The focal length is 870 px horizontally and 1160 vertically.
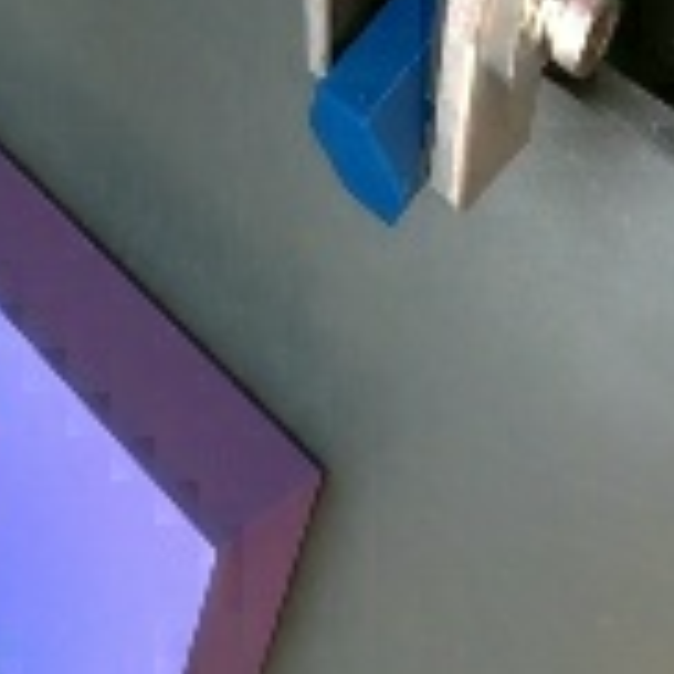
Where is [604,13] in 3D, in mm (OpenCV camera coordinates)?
(36, -33, 115)

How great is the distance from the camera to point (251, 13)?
261mm

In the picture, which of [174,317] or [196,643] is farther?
[174,317]

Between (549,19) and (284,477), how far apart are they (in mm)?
163

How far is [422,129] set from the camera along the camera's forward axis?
144 millimetres

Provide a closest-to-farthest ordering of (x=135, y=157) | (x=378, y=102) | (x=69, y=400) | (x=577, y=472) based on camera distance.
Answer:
(x=378, y=102), (x=577, y=472), (x=69, y=400), (x=135, y=157)

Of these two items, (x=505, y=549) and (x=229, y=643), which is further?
(x=229, y=643)

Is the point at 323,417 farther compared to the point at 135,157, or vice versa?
the point at 135,157

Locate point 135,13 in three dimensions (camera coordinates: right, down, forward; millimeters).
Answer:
(-67, -81, 287)

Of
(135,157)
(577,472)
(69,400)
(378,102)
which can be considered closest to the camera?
(378,102)

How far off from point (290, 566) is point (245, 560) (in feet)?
0.112

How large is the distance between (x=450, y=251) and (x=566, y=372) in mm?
40

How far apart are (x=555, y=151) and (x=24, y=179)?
0.200m

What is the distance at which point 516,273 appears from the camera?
0.228 metres

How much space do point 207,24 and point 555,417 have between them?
140mm

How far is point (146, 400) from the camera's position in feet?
0.852

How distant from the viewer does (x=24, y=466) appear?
0.267 metres

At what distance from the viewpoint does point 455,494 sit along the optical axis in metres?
0.248

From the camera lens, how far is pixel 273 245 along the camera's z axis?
0.270m

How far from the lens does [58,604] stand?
0.269 m

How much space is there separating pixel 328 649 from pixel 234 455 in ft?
0.203

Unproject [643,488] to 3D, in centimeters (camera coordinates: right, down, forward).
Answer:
(7.7, 2.9, 21.8)

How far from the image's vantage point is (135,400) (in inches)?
10.16
